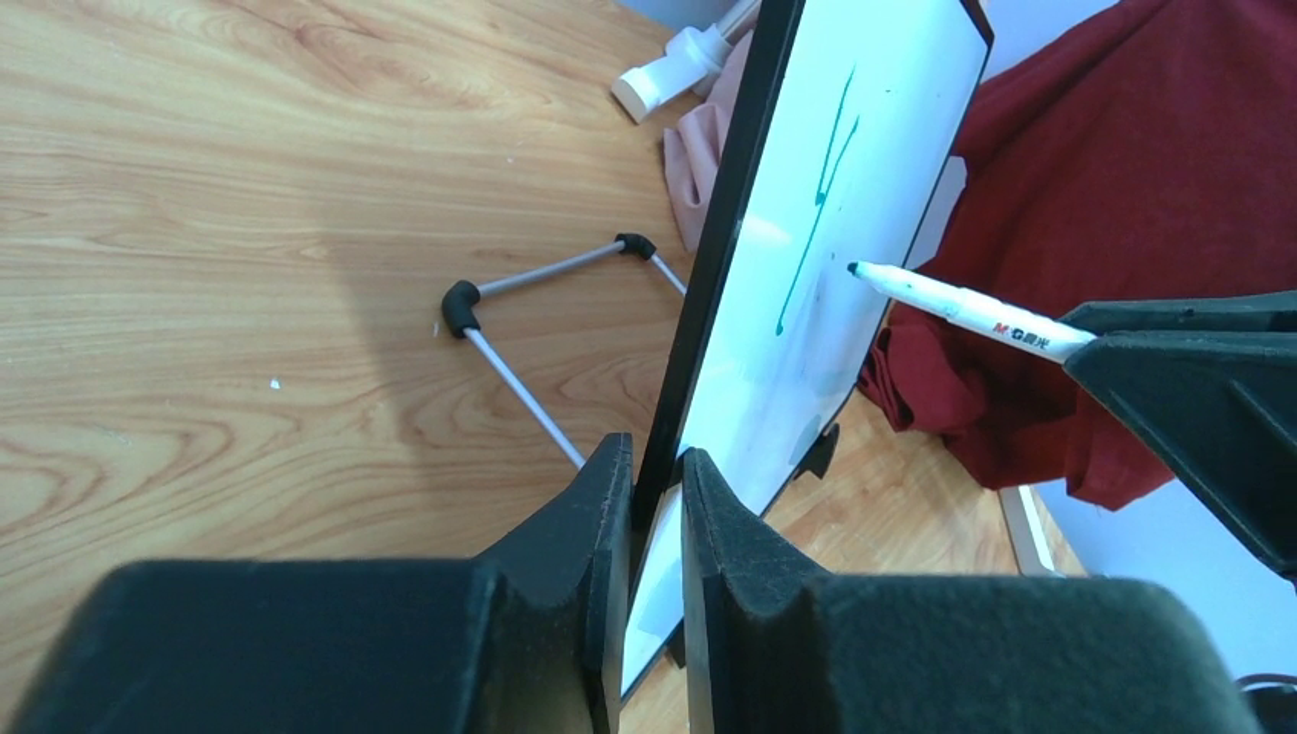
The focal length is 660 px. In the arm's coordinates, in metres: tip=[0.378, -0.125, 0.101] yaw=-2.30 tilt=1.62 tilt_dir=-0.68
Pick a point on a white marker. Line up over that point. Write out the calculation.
White marker: pixel (964, 311)
Going straight down, the gripper lands at: (657, 455)
Offset right in the image ≈ 0.057 m
Offset up in the image ≈ 0.044 m
Image right, in the arm's axes = (cos(yaw), sin(yaw)) = (cos(-2.30), sin(-2.30)) = (-0.666, -0.746)
Image up, in the arm's axes = (-sin(yaw), cos(yaw)) = (0.746, -0.666)
Move = offset right × image right + offset up × image up = 0.057 × (-0.666, -0.746) + 0.044 × (0.746, -0.666) = (-0.005, -0.072) m
New position = tip + move = (0.378, -0.125) + (-0.005, -0.072) = (0.373, -0.197) m
Distance to move = √((-0.005)² + (-0.072)²) = 0.072 m
Lined up before moving (within 0.02 m)? 0.072 ≥ 0.02, so no
